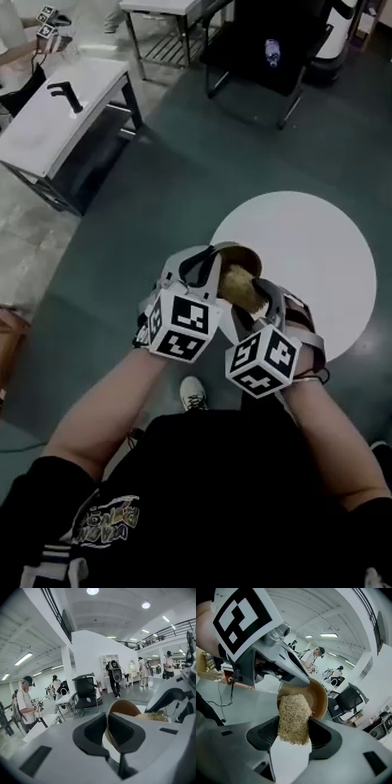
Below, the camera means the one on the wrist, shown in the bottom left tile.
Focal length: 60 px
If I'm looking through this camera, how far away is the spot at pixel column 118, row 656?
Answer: Its depth is about 301.5 cm.
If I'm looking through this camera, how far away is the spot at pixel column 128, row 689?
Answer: Its depth is about 263.7 cm.
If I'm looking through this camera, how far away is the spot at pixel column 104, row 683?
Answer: Its depth is about 320.0 cm.
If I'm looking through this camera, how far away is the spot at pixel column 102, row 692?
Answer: Its depth is about 258.9 cm.
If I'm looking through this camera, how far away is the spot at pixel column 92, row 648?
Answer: Its depth is about 276.6 cm.
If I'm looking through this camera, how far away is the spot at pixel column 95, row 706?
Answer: Its depth is about 183.5 cm.
